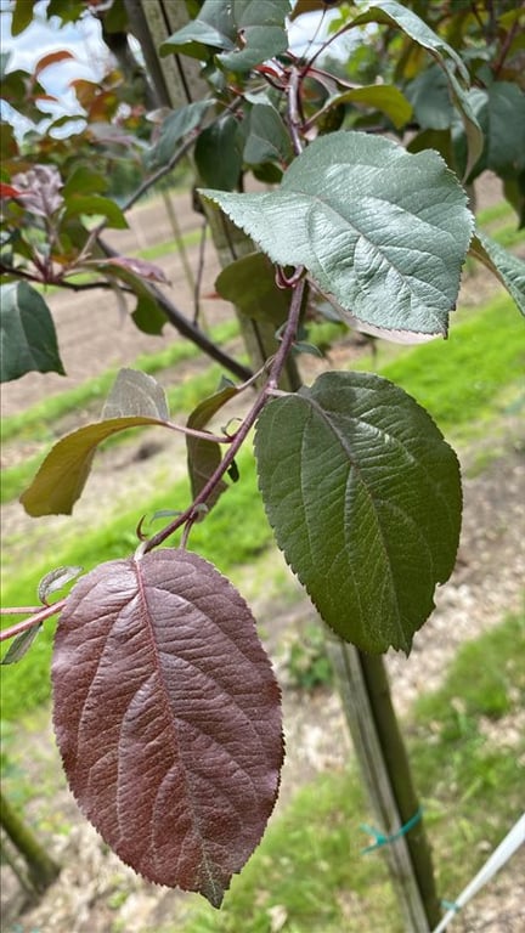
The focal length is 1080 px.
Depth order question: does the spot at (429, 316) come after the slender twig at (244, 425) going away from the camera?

No.

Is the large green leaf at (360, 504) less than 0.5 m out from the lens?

Yes.

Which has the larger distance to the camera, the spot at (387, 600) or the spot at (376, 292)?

spot at (387, 600)

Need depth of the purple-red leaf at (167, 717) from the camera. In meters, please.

0.286

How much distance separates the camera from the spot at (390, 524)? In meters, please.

0.324

